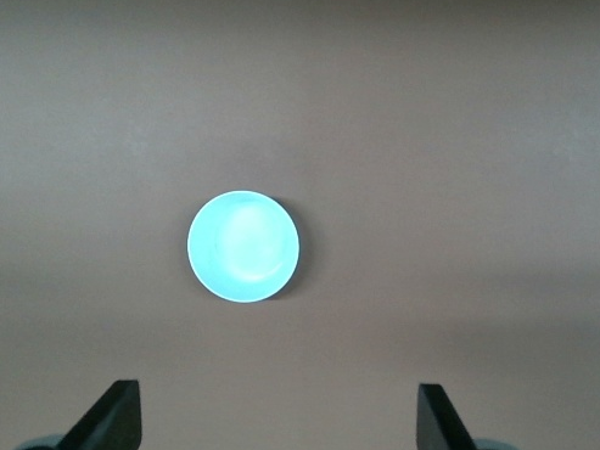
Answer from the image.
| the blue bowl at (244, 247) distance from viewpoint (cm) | 54 |
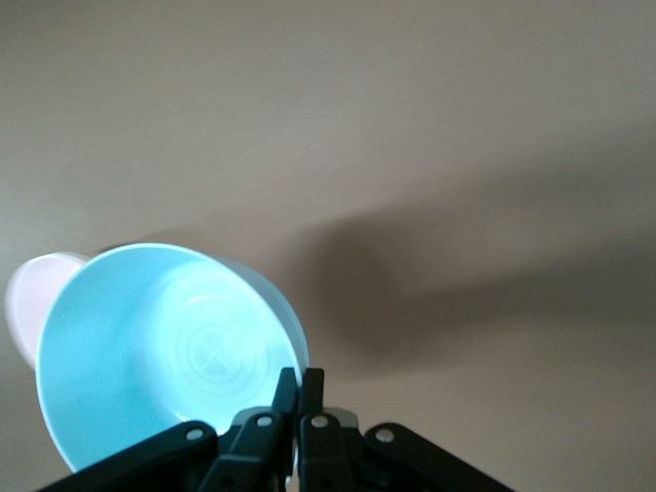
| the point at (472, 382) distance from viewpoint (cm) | 28 |
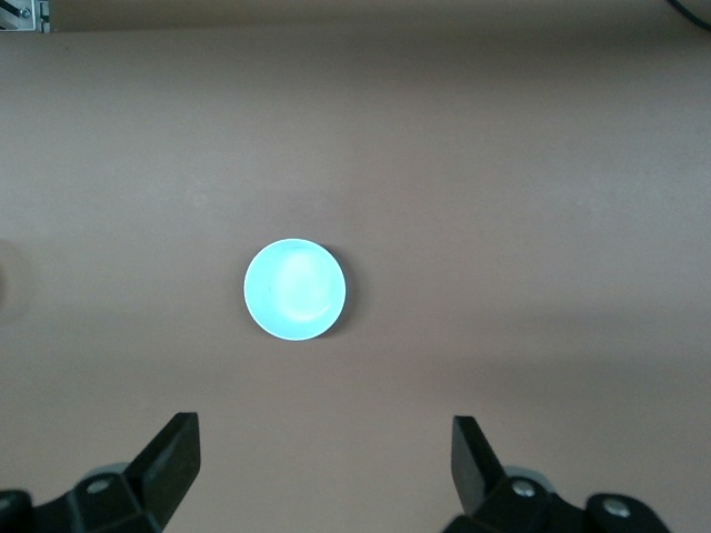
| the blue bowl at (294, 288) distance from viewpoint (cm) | 54 |
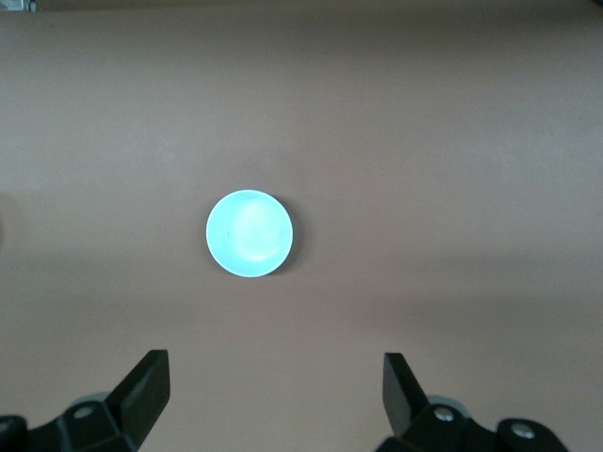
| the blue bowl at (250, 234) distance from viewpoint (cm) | 54 |
